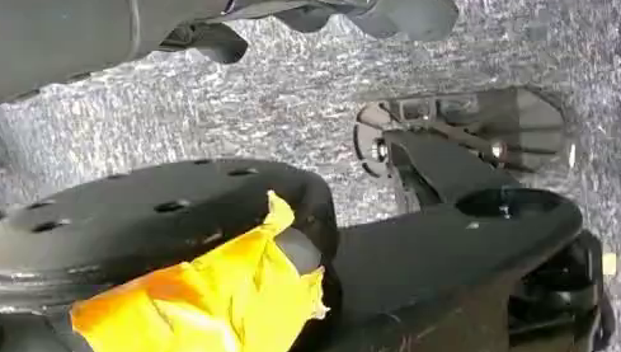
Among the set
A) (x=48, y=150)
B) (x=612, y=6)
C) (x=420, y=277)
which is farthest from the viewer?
(x=48, y=150)

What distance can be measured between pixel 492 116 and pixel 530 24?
0.311ft

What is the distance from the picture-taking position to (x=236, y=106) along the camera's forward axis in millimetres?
690

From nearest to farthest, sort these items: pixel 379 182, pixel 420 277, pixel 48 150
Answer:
pixel 420 277 < pixel 379 182 < pixel 48 150

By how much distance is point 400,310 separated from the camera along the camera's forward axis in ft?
0.501

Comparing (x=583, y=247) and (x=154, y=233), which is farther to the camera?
(x=583, y=247)

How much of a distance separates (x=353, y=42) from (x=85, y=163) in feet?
1.532

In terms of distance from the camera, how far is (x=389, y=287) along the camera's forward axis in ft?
0.549

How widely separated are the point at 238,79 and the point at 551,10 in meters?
0.364

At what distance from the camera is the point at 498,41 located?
53.6 cm

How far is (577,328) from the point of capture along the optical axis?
199 mm

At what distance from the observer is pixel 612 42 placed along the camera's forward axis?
49.1 centimetres

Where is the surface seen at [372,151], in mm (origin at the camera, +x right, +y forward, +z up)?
(70, 611, 27)

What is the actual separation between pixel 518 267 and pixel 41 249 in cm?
14.5

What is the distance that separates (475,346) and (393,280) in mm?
33

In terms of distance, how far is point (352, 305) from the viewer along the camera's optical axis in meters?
0.158

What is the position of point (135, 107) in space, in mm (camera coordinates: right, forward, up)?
(-244, 758, 96)

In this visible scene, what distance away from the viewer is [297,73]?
0.642 meters

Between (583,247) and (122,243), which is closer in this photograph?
(122,243)

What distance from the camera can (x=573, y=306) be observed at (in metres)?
0.205

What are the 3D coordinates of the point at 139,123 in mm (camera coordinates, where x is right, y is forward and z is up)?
(-240, 762, 73)

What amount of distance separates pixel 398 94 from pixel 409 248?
1.371 feet
